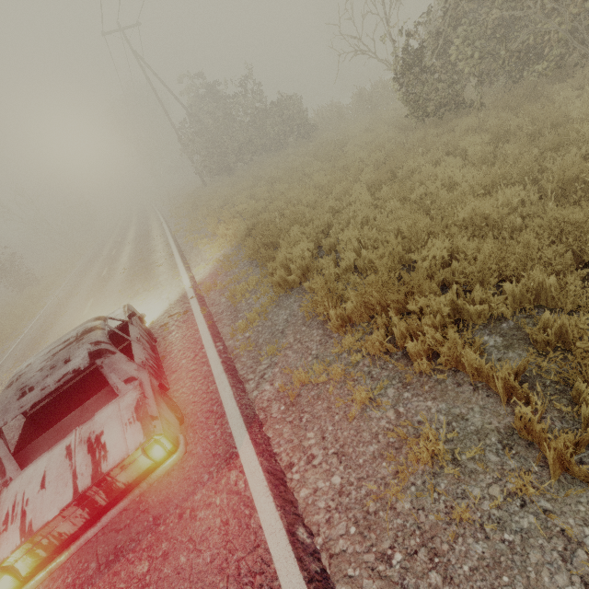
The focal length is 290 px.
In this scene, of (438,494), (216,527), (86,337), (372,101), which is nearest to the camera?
(438,494)

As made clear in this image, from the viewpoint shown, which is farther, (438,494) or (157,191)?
(157,191)

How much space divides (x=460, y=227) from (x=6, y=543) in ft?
20.4

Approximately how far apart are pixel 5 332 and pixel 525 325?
65.7 ft

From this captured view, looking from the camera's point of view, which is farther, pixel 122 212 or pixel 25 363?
pixel 122 212

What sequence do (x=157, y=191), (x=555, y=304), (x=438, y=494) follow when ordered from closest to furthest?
(x=438, y=494)
(x=555, y=304)
(x=157, y=191)

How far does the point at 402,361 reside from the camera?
344cm

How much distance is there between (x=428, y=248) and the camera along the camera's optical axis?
13.9 feet

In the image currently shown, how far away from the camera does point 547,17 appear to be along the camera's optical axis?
24.2 feet

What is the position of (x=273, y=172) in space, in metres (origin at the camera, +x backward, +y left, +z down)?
(-14.81, 1.04, -6.13)

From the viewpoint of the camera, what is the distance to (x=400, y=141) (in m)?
10.4

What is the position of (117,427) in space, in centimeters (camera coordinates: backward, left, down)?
(-290, 174, 131)

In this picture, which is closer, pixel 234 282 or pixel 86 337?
pixel 86 337

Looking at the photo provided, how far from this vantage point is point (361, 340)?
13.1 feet

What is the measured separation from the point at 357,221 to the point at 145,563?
20.3 feet

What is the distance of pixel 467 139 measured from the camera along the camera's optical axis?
22.5 ft

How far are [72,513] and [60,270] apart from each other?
29.1m

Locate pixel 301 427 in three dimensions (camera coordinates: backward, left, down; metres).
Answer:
(-3.33, -0.08, 1.51)

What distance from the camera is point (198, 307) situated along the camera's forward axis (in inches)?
267

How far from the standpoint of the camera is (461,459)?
245cm

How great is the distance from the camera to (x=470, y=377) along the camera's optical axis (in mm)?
2844

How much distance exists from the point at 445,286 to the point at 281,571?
12.0ft
